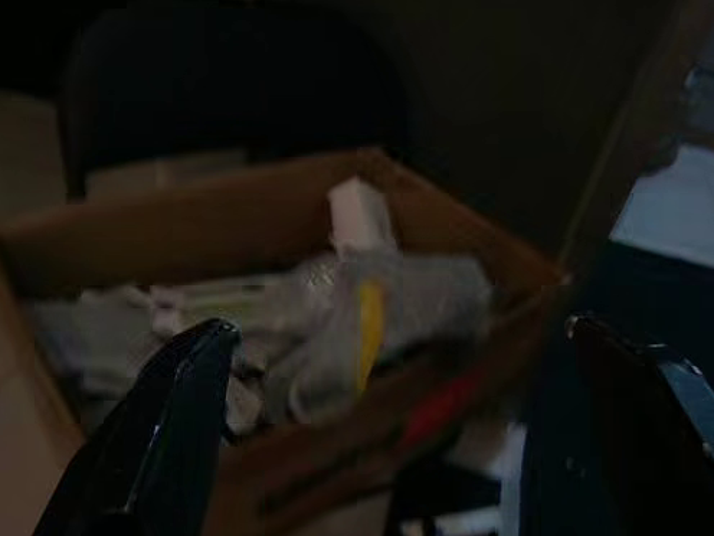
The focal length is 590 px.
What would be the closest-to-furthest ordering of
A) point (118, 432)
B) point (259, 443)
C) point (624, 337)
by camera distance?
point (118, 432)
point (624, 337)
point (259, 443)

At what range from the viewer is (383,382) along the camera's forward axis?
411mm

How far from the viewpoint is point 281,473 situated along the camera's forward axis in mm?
395

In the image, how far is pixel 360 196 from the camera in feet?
2.21

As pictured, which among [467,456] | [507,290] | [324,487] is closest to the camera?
[324,487]

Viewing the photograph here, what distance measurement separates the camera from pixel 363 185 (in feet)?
2.28

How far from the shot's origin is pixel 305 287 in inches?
16.59

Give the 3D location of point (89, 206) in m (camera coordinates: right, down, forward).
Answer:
(-0.236, -0.054, 0.522)

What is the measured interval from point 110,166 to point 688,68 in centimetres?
64.8

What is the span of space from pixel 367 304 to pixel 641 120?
1.667 ft

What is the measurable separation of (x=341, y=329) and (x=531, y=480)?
29.51 inches

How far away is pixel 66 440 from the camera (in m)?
0.36

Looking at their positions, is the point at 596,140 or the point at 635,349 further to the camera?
the point at 596,140

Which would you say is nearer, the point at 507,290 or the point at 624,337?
the point at 624,337

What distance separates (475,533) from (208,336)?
90.8 cm

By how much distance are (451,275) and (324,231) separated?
0.28 metres

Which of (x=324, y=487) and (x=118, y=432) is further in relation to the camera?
(x=324, y=487)

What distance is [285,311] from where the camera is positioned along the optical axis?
41.0 centimetres

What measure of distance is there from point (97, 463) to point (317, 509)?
439 millimetres

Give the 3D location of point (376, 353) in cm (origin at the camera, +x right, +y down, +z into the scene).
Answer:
(1.3, 5.7, 39.5)

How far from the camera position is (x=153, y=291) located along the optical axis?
0.56m

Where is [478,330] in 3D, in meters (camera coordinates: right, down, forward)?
(0.095, 0.049, 0.461)

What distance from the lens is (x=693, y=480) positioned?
7.2 centimetres
